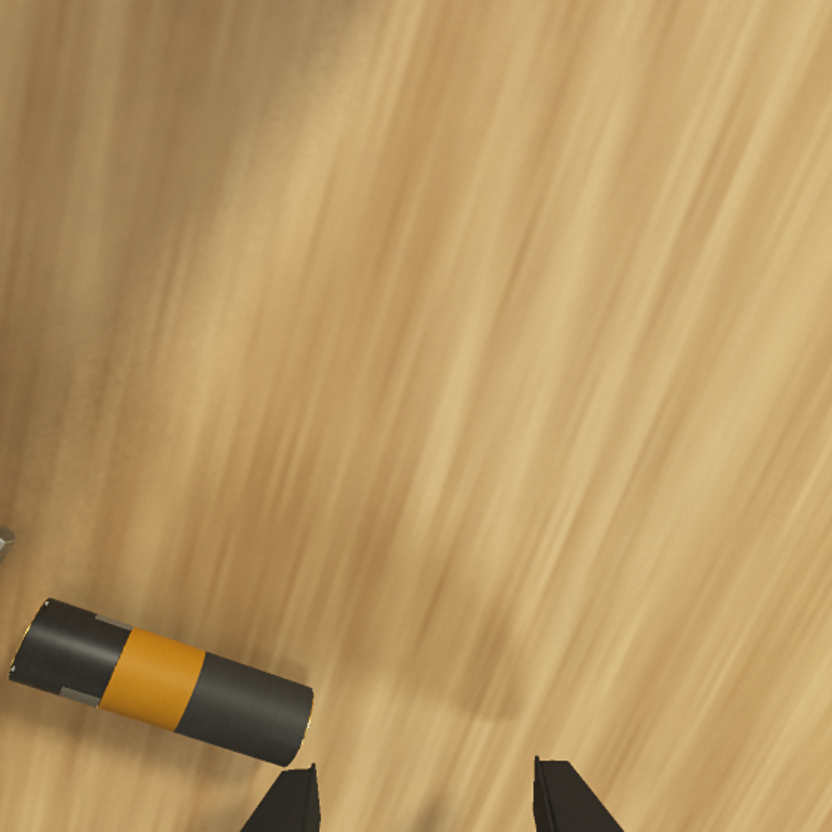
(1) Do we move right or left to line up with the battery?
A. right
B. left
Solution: B. left
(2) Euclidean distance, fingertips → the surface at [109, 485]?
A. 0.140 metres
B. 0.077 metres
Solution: B. 0.077 metres
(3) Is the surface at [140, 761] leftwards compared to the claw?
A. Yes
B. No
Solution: A. Yes
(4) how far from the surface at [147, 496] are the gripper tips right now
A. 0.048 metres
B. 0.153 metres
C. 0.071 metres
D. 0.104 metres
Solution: C. 0.071 metres
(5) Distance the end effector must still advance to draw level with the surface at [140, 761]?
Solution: 0.013 metres.
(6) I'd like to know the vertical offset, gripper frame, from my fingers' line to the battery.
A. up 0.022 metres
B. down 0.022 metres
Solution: A. up 0.022 metres
